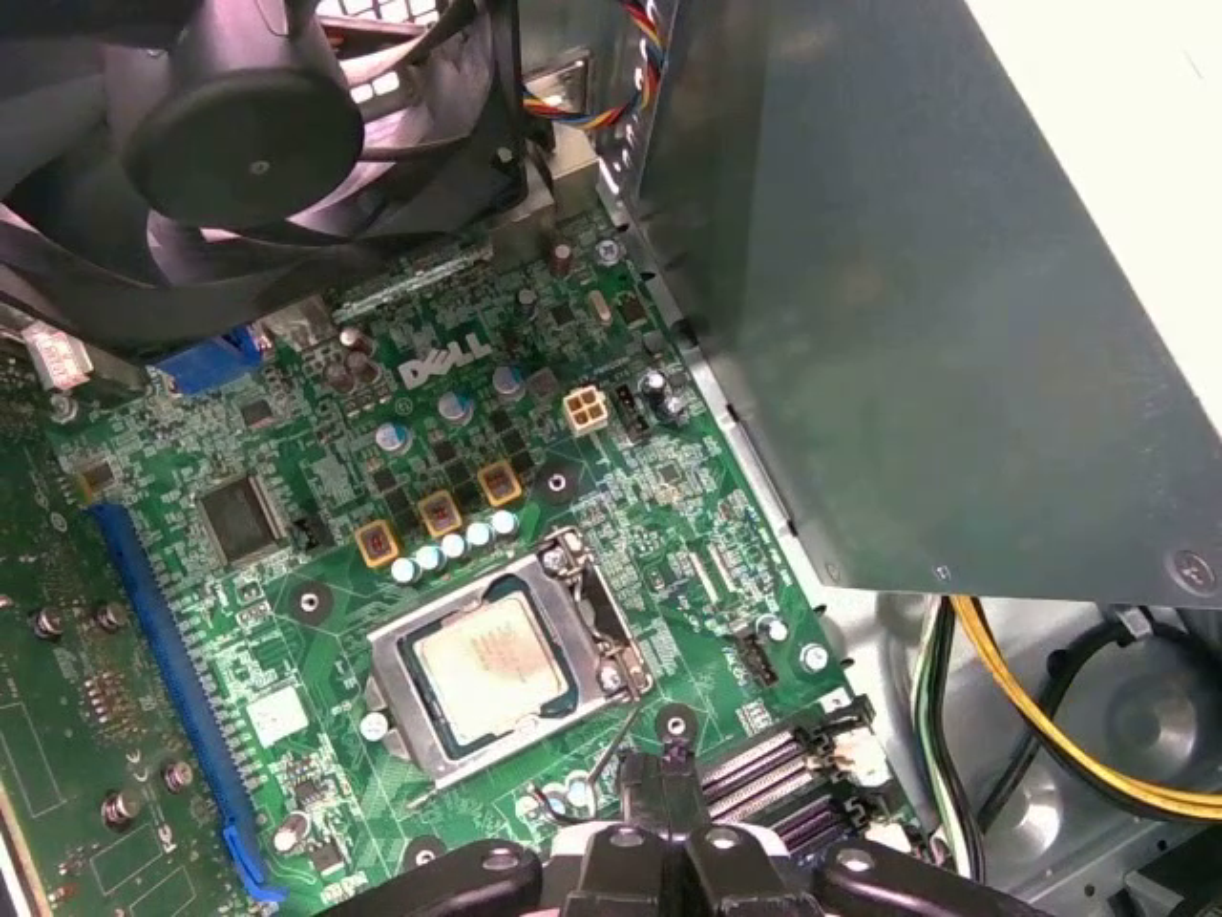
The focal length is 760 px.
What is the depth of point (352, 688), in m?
0.204
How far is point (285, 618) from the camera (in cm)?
20.5
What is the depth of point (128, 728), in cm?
16.7
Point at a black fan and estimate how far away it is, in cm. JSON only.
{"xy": [210, 163], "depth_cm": 11.7}
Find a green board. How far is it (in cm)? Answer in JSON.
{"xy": [663, 507], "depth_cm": 21.7}
